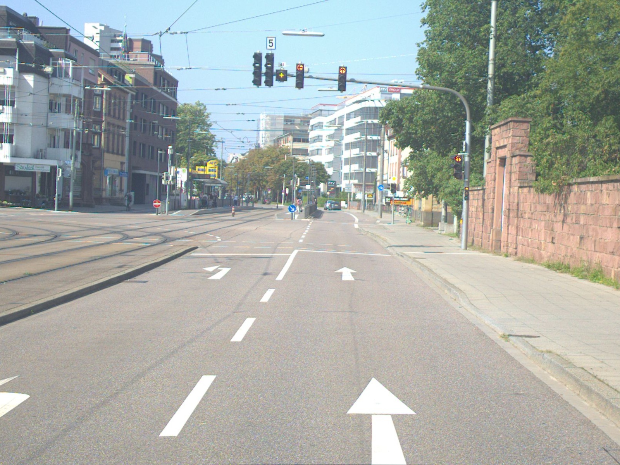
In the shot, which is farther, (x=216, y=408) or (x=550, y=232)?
(x=550, y=232)

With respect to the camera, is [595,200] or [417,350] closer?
[417,350]

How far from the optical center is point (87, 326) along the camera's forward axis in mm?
16485

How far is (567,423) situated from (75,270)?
18.6 metres

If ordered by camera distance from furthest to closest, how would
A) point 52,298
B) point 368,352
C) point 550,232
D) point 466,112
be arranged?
point 466,112, point 550,232, point 52,298, point 368,352

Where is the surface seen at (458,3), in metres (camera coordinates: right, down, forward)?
(6.40, -9.83, 57.22)

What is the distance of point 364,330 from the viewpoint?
1641cm

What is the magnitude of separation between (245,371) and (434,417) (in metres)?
2.97

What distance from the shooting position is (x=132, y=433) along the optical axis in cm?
900

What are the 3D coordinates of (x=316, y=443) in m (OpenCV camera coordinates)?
(0.04, 1.36, 8.63)

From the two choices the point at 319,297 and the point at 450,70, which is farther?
the point at 450,70

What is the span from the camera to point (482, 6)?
179 ft

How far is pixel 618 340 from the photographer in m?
15.1

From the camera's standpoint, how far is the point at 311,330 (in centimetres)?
1642

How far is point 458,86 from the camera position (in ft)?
175

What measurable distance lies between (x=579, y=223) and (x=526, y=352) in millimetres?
14691

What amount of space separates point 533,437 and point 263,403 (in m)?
2.26

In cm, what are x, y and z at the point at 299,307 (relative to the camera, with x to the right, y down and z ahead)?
(-15, 110, 1971)

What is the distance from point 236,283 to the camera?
83.4ft

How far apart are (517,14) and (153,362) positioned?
4288cm

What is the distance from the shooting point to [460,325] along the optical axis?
17.1 metres

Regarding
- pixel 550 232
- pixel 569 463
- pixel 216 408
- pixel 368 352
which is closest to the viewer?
pixel 569 463

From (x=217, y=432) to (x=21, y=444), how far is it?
1.29m
